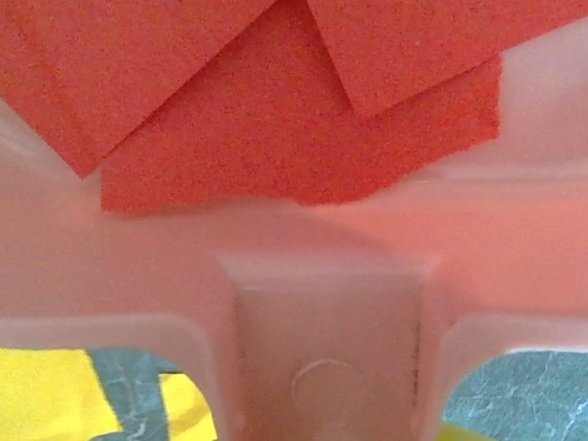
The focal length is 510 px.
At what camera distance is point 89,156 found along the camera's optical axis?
0.07 m

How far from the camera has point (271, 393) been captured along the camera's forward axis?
0.212 ft

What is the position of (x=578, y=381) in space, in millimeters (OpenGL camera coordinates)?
(109, -61, -184)

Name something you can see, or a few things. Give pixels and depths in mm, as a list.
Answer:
- pink dustpan [587, 240]: 63 mm

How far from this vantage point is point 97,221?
0.236 ft

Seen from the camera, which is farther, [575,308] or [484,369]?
[484,369]

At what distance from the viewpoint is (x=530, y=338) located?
5.1 centimetres

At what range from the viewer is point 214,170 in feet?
0.24

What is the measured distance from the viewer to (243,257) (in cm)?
6.2

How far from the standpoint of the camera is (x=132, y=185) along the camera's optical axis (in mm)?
73

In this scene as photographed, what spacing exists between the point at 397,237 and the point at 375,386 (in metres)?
0.02

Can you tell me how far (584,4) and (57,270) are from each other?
72 mm

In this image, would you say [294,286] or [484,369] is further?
[484,369]

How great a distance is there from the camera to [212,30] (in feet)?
0.22

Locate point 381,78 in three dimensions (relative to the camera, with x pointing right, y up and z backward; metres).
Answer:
(0.011, 0.018, -0.065)

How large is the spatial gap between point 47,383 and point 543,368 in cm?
18.7

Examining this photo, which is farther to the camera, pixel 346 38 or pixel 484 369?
pixel 484 369

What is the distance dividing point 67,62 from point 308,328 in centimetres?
4.7
